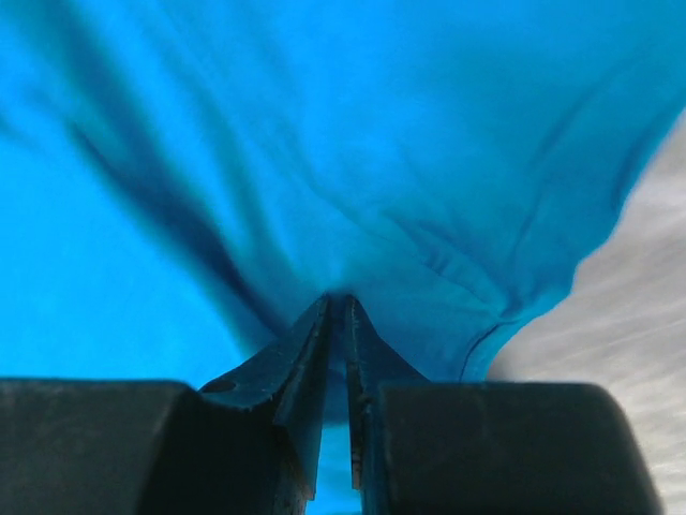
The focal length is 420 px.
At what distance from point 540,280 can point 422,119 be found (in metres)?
0.063

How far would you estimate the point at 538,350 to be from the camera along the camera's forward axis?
0.155 m

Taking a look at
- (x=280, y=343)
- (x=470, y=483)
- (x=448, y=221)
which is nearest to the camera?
(x=470, y=483)

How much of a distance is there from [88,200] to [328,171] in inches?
3.07

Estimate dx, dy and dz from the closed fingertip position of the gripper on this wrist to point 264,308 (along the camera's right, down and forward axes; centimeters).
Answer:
(-2.6, 0.1, 0.2)

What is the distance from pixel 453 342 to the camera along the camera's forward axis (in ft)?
0.488

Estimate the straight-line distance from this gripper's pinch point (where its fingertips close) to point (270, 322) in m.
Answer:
0.026

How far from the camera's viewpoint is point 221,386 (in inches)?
2.95

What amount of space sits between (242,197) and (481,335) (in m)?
0.092

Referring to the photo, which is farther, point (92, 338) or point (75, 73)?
point (92, 338)

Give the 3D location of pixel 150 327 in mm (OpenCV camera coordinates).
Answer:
(-77, 28, 160)

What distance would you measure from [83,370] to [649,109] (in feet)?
0.692

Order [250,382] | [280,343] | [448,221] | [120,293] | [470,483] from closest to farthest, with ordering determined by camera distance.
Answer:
[470,483], [250,382], [280,343], [448,221], [120,293]

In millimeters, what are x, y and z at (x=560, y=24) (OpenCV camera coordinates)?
(47, -52, 94)

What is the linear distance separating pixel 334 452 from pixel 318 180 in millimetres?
121

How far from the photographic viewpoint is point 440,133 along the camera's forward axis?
4.36 inches

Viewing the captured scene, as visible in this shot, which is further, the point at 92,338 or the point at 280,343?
the point at 92,338

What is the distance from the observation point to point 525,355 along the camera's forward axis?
157mm

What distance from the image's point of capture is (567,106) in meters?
0.103

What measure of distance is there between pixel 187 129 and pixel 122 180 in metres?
0.028

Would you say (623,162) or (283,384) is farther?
(623,162)

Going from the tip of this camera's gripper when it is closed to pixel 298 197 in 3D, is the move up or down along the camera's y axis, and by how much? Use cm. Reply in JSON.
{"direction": "up", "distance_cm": 3.6}

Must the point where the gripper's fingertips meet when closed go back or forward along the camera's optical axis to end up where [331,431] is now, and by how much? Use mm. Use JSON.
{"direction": "forward", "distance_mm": 27}

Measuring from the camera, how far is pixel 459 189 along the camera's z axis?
0.386 ft

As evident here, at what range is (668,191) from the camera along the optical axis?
11.1 cm

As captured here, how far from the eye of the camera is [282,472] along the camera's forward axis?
8.6cm

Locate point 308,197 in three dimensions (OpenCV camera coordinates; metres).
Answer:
(-0.013, -0.018, 0.130)
